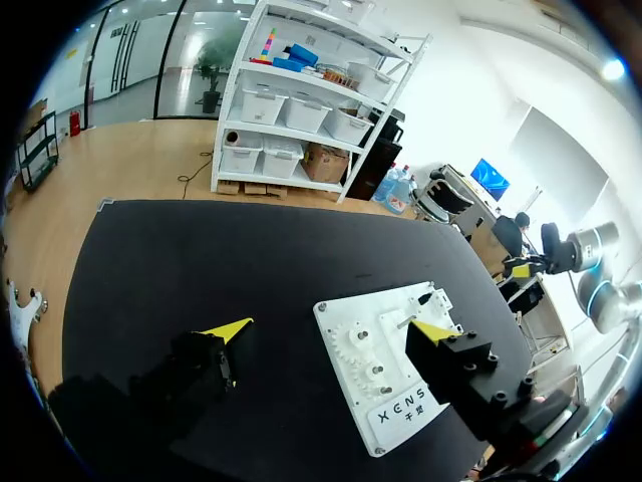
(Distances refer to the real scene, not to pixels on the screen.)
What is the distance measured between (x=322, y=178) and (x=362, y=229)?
4.131 feet

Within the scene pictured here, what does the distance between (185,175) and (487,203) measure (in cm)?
328.6

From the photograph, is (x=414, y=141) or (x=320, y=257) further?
(x=414, y=141)

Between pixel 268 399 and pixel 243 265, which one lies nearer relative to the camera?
pixel 268 399

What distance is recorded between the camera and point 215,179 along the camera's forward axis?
49.51 inches

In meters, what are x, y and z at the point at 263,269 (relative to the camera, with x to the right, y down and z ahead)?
(-0.101, 0.036, 0.306)

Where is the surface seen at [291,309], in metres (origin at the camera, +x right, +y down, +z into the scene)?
(-0.055, 0.090, 0.282)

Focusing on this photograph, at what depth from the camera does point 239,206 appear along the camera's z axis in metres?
0.37

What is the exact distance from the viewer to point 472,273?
2.050ft

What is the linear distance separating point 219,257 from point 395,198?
191.1 cm

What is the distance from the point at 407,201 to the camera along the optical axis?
1908 mm

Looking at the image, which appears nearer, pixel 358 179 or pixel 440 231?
pixel 440 231

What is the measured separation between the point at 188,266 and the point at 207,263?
3.0 cm

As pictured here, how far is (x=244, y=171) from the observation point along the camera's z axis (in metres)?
1.32

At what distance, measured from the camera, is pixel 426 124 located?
200.4cm

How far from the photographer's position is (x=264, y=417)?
169 mm

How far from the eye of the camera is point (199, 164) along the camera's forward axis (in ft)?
4.57

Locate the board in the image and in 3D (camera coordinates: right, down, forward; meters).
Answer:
(346, 321), at (0.024, 0.113, 0.299)
